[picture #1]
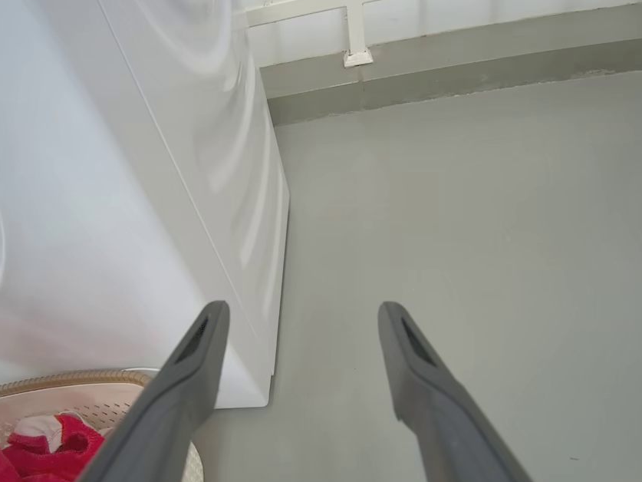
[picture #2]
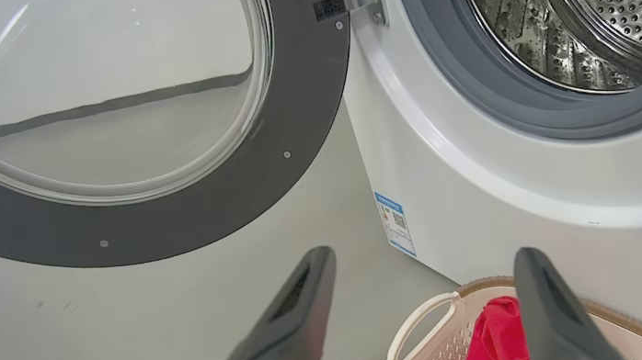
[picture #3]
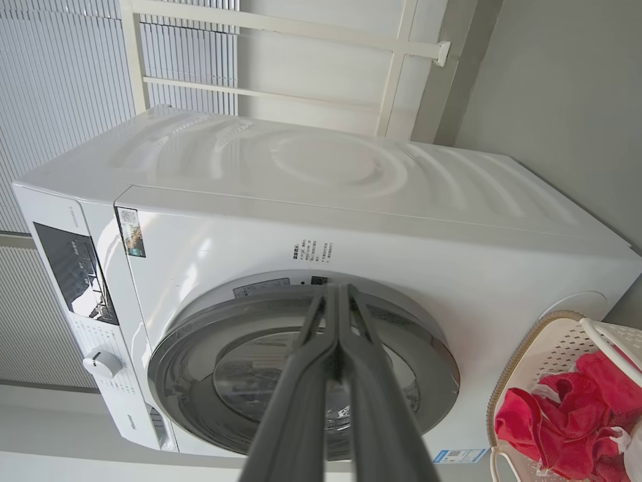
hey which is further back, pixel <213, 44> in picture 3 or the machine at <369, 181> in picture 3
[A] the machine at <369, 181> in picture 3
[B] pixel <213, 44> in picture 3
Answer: B
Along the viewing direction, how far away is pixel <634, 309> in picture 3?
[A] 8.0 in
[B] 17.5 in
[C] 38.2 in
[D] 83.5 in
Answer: B
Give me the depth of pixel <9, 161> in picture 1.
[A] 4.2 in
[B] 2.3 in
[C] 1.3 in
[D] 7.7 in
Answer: D
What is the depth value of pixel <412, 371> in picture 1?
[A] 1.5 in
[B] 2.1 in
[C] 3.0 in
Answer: C
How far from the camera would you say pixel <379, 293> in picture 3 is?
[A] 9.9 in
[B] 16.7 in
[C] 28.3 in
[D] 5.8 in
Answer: B
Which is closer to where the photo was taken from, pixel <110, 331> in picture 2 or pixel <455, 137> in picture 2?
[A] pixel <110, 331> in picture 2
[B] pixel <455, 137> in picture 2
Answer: B
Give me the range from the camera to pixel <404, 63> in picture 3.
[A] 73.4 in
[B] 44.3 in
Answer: B
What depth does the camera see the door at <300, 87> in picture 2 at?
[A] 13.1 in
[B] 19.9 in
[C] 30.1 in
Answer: B
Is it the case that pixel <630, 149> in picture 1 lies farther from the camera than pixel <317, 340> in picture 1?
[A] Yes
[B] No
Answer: A
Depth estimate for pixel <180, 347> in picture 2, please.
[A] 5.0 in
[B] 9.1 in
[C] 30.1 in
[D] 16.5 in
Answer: C
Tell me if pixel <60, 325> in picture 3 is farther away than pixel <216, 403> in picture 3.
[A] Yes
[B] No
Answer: A
